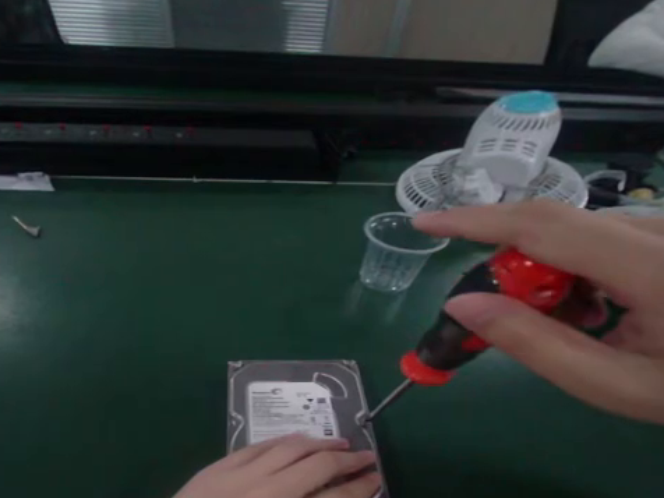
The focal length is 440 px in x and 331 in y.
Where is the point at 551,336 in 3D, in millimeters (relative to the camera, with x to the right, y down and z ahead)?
(66, 36, 138)

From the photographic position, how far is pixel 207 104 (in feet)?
2.222

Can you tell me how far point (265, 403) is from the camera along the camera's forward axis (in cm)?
28.3

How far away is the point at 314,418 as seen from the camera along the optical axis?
27.7cm

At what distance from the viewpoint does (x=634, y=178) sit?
729 mm

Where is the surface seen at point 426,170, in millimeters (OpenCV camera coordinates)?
(112, -118, 617)

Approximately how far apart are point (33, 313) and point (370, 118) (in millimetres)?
552

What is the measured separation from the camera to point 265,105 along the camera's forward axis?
2.263 feet

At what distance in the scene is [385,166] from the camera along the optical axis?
673 millimetres

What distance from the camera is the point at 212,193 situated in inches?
23.49

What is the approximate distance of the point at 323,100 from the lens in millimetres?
744

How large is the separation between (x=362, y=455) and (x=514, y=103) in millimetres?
470

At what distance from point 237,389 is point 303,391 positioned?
0.160 feet

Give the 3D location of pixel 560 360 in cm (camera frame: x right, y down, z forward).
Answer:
(6.9, 4.6, 13.6)

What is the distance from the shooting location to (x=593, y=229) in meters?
0.136
